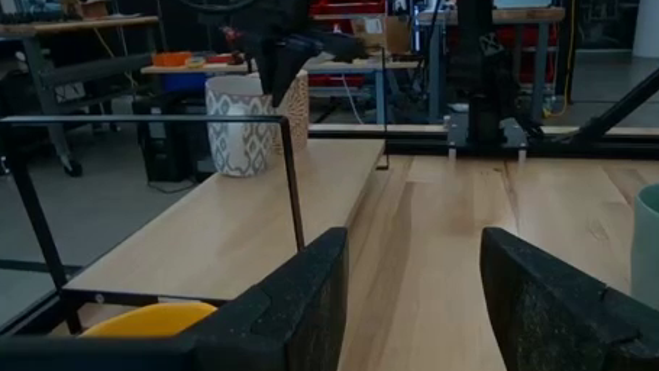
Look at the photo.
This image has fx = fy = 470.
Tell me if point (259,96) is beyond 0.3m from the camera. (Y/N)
Y.

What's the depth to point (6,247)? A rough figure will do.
274cm.

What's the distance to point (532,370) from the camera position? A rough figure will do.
8cm.

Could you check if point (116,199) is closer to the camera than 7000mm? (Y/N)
Y.

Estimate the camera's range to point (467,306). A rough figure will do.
39cm.

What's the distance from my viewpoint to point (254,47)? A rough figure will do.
52cm.

